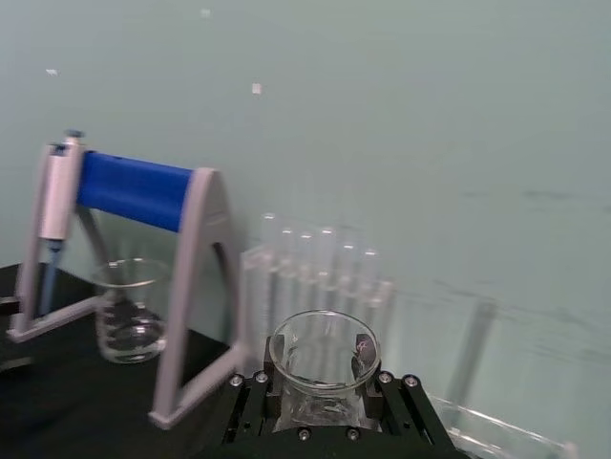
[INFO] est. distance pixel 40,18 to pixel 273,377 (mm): 732
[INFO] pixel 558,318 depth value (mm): 329
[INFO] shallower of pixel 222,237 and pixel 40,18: pixel 222,237
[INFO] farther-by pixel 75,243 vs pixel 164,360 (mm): 298
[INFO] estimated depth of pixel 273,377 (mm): 141
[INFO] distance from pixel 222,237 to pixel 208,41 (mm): 238
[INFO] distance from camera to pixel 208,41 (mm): 448
